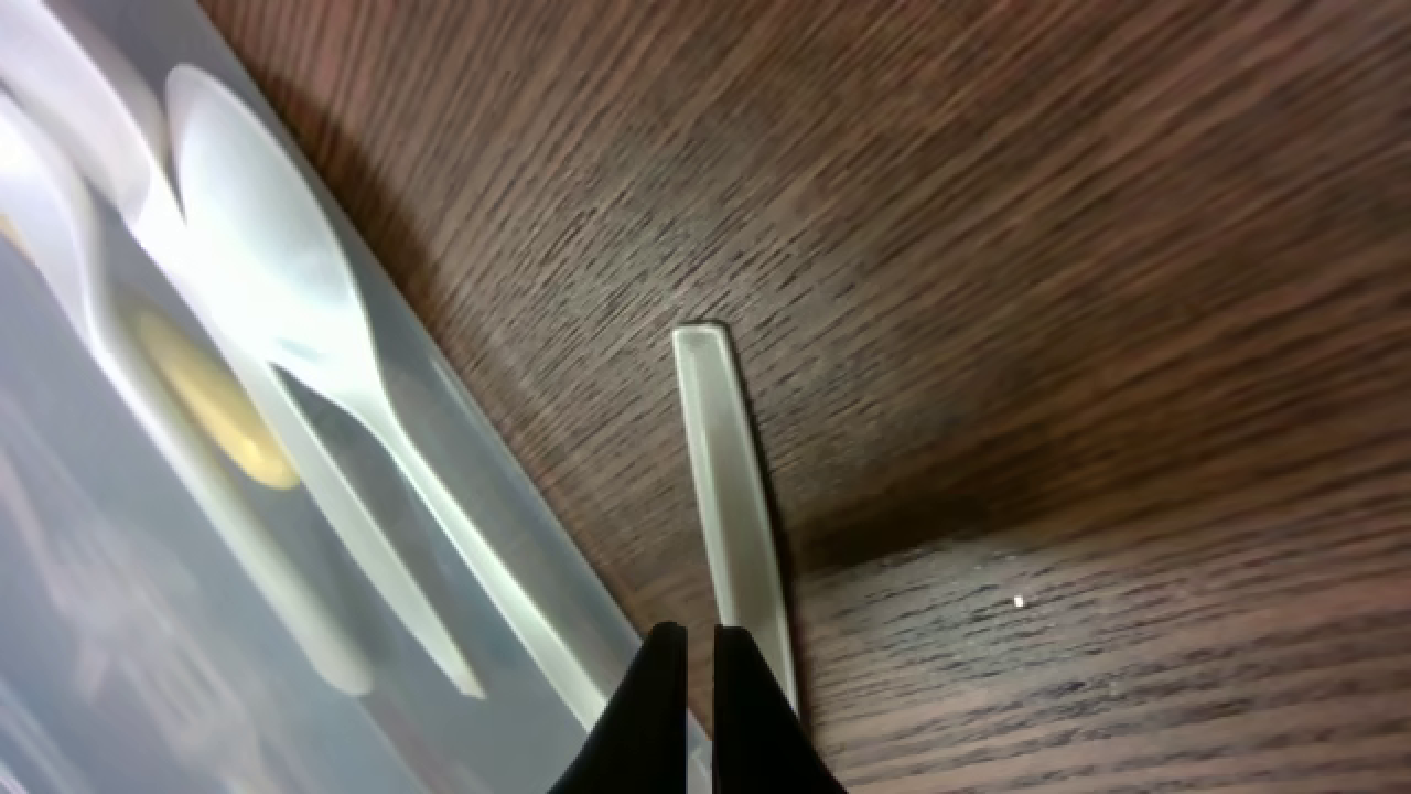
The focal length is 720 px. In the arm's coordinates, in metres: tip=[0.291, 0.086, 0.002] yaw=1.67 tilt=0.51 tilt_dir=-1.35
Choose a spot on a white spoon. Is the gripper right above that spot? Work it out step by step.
White spoon: at (292, 309)
Where the gripper would land: (745, 590)
Gap right in the picture ≈ -0.079 m
Gap up in the picture ≈ 0.033 m
Picture right, in the arm's axes = (cos(yaw), sin(yaw)) = (cos(1.67), sin(1.67)) = (-0.099, 0.995)
Picture up, in the arm's axes = (-sin(yaw), cos(yaw)) = (-0.995, -0.099)
Move = gap right × picture right + gap up × picture up = -0.079 × (-0.099, 0.995) + 0.033 × (-0.995, -0.099) = (-0.025, -0.082) m
Goal = tip + move = (0.291, 0.086) + (-0.025, -0.082) = (0.266, 0.004) m
Length of the move = √((-0.025)² + (-0.082)²) = 0.086 m
Lined up (within 0.02 m)? 0.086 ≥ 0.02, so no
